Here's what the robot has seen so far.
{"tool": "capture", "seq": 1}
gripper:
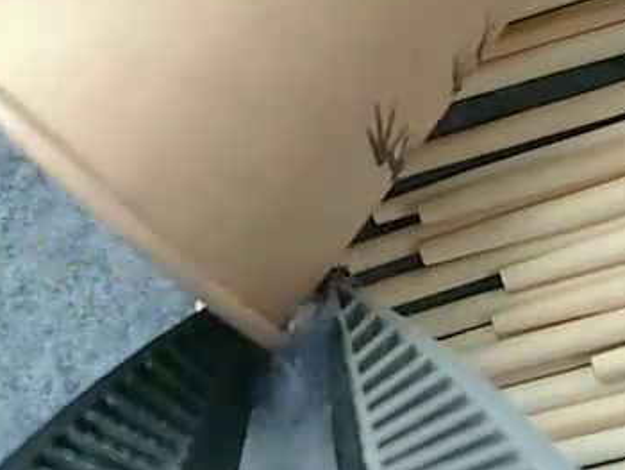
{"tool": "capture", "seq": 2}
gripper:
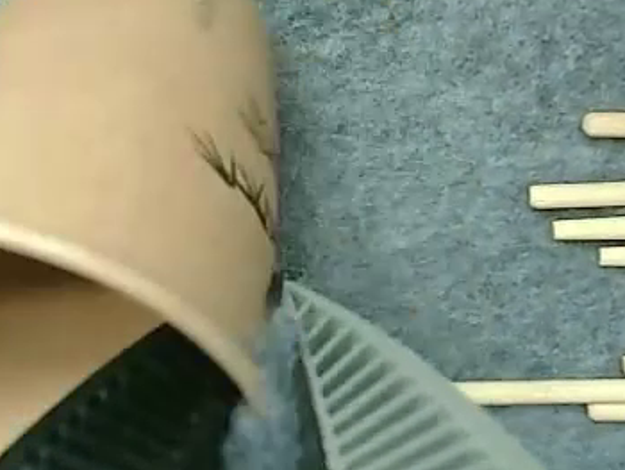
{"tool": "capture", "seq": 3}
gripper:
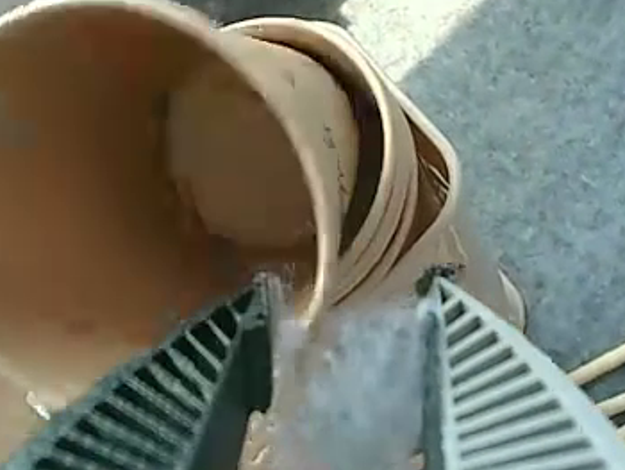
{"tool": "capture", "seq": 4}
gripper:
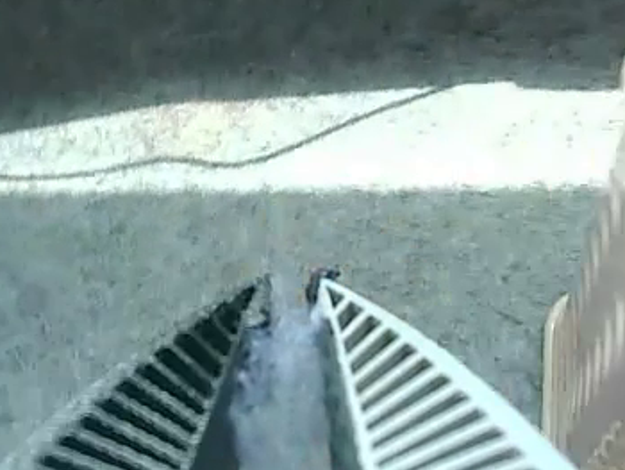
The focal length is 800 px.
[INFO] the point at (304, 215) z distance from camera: 0.32 m.
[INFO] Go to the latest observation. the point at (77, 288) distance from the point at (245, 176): 0.08 m.
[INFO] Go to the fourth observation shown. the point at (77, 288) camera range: 0.32 m.
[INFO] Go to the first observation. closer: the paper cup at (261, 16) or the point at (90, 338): The paper cup at (261, 16).
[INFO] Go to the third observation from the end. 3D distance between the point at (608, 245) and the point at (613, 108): 0.03 m.
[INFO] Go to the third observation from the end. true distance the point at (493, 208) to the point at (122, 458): 0.12 m.
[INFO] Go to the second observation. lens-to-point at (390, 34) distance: 0.18 m.
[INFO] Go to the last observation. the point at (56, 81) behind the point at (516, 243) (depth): 0.06 m.
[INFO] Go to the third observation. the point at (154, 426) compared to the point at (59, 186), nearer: The point at (154, 426).
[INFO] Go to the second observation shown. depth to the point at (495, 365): 0.21 m.
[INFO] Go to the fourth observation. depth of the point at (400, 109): 0.33 m.
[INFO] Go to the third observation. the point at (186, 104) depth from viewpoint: 0.21 m.
